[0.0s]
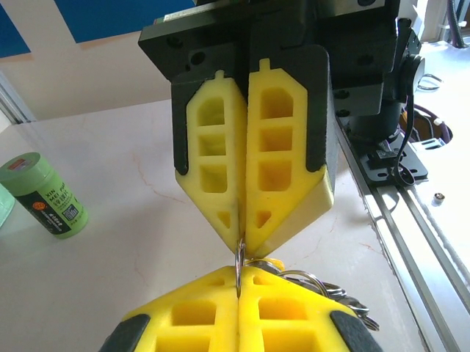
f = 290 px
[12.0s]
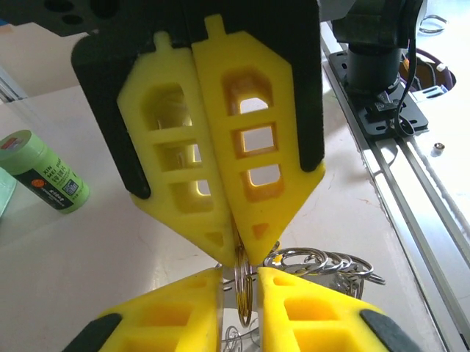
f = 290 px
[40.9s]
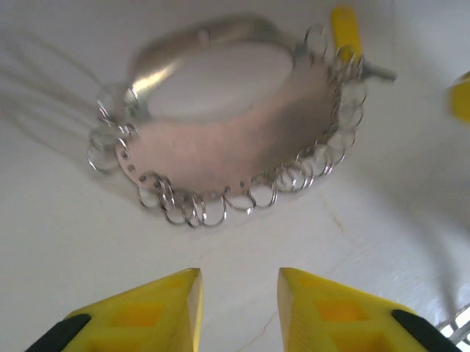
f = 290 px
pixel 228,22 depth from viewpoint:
20.8 centimetres.
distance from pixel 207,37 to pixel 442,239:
25.0 centimetres.
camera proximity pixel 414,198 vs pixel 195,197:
Pixel 195,197.
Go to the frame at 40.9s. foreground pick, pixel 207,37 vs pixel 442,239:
Pixel 207,37.
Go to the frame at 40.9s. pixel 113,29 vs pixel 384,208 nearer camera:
Pixel 113,29.
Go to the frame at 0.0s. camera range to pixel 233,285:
7.8 centimetres.
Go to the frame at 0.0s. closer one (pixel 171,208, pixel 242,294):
Pixel 242,294.
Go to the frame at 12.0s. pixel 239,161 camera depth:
7.1 centimetres.
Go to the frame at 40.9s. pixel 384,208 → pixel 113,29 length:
23.7 centimetres.
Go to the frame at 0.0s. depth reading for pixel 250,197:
9.4 centimetres.
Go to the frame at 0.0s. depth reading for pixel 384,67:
11.8 centimetres.
